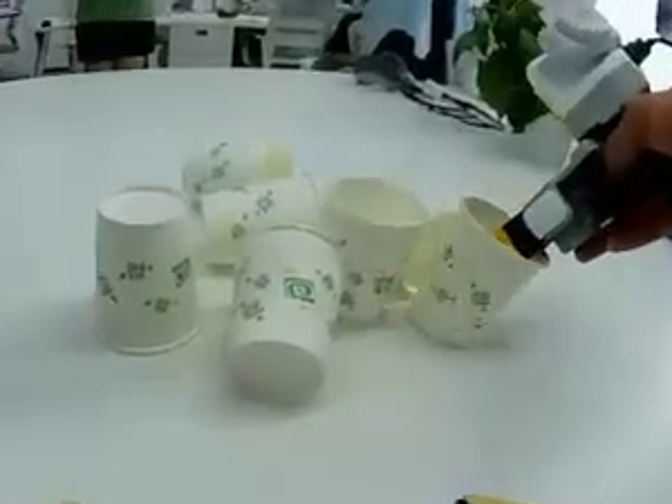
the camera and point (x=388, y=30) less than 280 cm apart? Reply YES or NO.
YES.

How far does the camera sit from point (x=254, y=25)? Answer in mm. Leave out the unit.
2740

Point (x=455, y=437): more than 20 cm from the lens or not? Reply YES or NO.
YES.

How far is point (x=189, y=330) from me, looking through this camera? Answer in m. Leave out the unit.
0.282

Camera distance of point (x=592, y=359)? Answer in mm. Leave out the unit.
348

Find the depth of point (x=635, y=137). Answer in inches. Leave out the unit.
9.3

